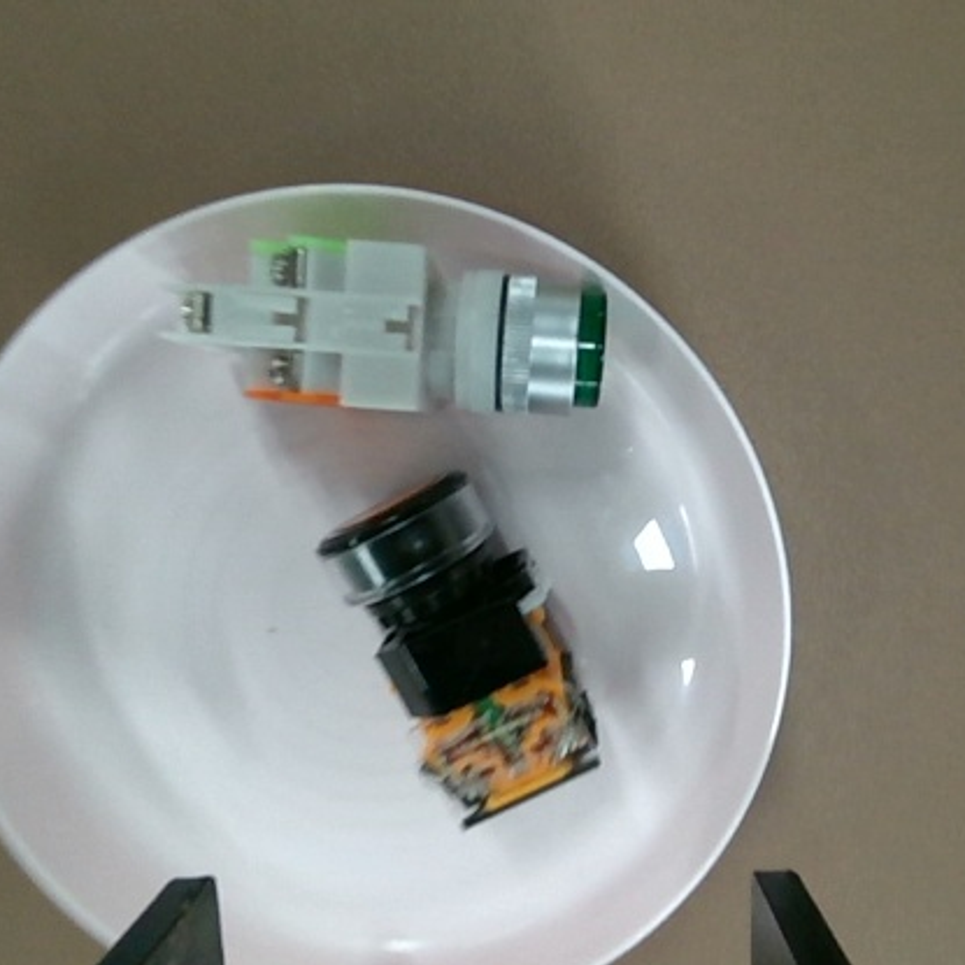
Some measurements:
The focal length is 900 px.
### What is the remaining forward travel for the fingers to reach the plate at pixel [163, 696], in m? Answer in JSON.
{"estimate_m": 0.051}

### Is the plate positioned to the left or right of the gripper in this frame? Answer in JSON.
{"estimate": "left"}

